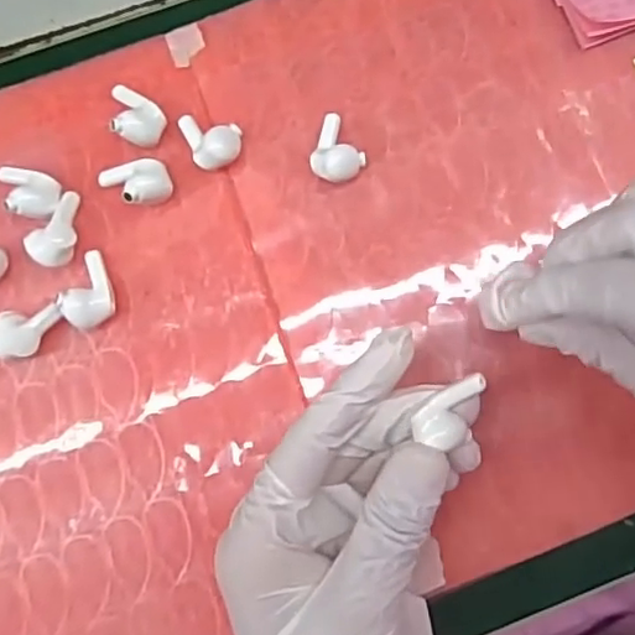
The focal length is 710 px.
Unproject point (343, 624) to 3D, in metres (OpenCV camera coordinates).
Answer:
(0.010, 0.089, 0.230)

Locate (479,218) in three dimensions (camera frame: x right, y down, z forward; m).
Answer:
(0.068, -0.041, 0.287)

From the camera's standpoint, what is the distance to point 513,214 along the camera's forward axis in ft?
0.935

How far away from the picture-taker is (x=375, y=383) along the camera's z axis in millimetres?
242

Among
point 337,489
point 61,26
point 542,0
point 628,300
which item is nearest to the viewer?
point 628,300

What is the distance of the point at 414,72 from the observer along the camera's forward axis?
0.975 ft

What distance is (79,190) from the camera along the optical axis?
0.316m

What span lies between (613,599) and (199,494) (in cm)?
25.4

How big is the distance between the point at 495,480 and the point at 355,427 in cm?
6.8

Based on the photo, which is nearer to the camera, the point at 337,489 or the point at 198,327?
the point at 337,489

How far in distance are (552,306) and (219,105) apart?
17.7 cm

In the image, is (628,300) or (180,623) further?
(180,623)

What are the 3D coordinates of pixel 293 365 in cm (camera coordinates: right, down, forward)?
(-0.8, 1.8, 29.6)

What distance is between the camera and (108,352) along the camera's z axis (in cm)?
31.0

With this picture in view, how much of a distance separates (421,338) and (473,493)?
2.46 inches

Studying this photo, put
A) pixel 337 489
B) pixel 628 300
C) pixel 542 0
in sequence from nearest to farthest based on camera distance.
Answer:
pixel 628 300
pixel 337 489
pixel 542 0

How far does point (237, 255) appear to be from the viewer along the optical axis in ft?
1.001

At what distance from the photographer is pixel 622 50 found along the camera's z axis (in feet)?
0.920

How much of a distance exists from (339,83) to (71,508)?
7.89 inches

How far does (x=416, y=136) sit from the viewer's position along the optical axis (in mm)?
295

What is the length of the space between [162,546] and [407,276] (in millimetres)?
138

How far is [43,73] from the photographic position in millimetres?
328

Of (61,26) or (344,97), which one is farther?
(61,26)
